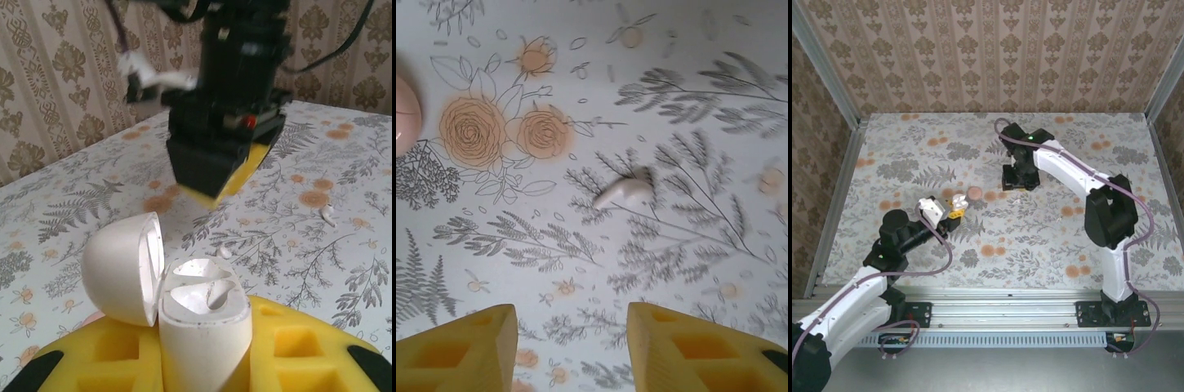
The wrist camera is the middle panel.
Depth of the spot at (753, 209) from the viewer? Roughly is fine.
174 mm
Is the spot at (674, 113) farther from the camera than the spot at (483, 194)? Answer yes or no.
No
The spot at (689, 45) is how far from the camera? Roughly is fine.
152 mm
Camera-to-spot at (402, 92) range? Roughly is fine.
157 mm
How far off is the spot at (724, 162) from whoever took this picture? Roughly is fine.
168 mm
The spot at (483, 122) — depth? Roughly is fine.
174 mm
